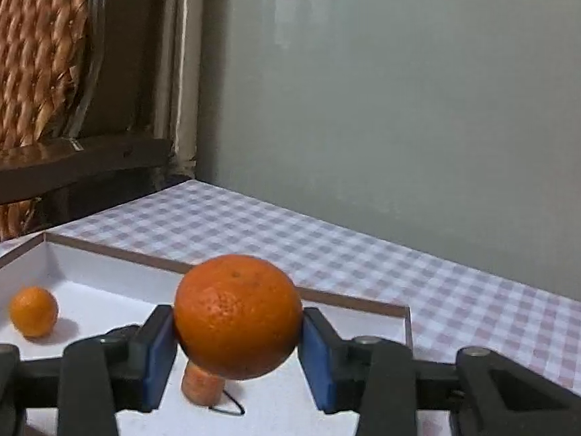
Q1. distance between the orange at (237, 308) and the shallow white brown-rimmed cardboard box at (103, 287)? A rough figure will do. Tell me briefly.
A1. Around 334 millimeters.

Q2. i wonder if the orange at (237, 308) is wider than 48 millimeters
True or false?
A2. False

